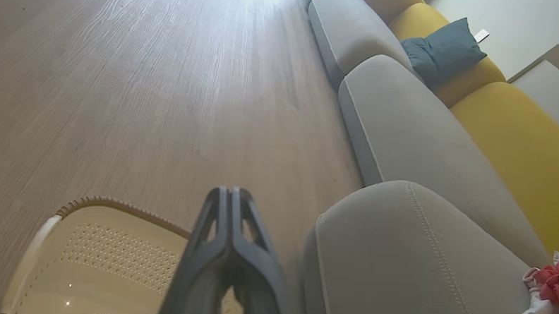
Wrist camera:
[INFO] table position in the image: Table not found
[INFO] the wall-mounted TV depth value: No wall-mounted TV in this image
